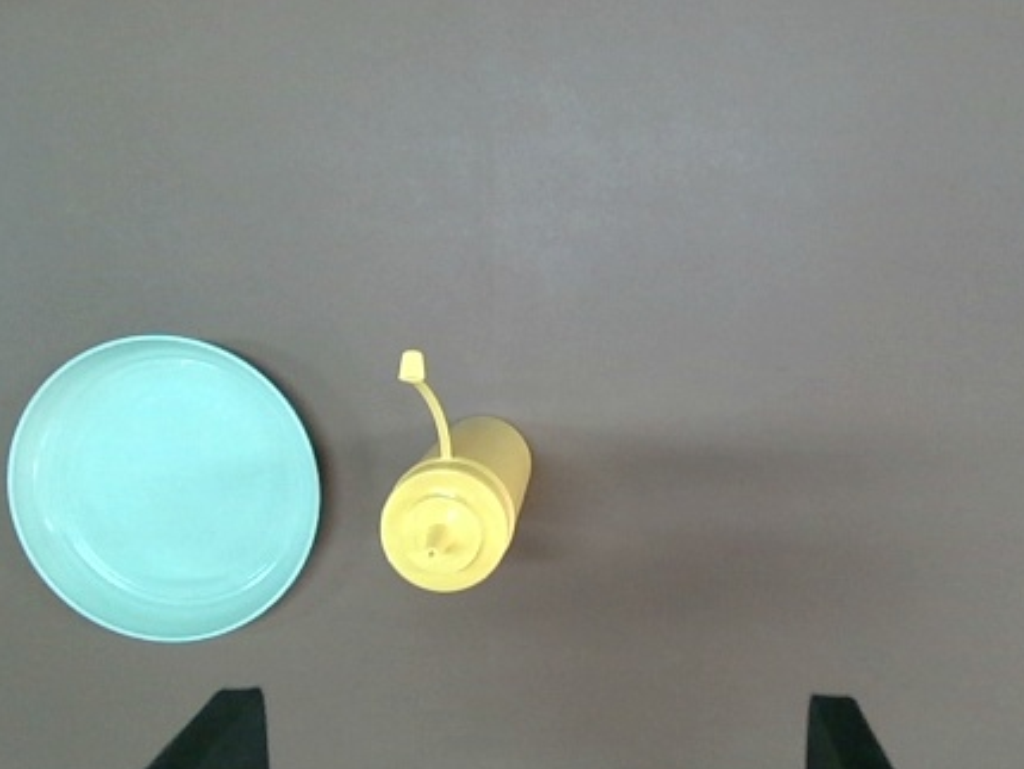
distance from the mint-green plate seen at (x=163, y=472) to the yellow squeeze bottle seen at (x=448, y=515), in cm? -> In the real scene, the mint-green plate seen at (x=163, y=472) and the yellow squeeze bottle seen at (x=448, y=515) are separated by 26.7 centimeters, point to point.
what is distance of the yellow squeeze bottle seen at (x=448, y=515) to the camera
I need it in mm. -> The z-distance from the camera to the yellow squeeze bottle seen at (x=448, y=515) is 433 millimeters.
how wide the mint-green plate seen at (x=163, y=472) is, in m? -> Width-wise, the mint-green plate seen at (x=163, y=472) comes in at 0.197 meters.
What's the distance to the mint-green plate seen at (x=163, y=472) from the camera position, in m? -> From the lens, the mint-green plate seen at (x=163, y=472) is about 0.594 meters away.
